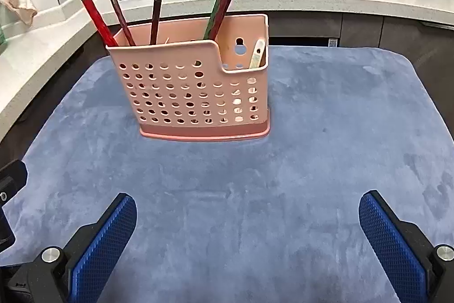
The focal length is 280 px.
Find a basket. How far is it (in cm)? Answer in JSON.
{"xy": [188, 90], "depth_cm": 31.0}
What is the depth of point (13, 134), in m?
0.399
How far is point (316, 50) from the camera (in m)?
0.516
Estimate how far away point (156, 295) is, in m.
0.219
